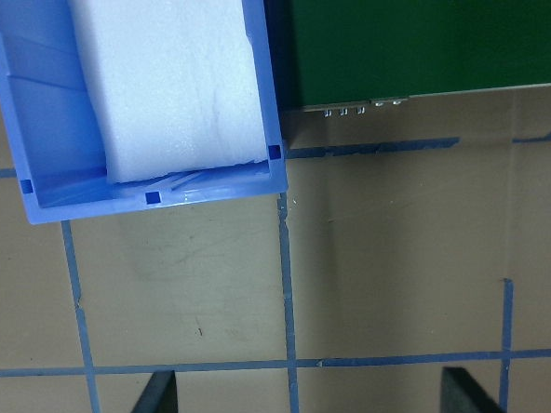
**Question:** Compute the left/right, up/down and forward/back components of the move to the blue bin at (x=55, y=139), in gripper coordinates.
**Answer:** left: 7.7 in, up: 4.2 in, forward: 8.4 in

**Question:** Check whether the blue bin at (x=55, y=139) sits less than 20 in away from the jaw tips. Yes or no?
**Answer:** yes

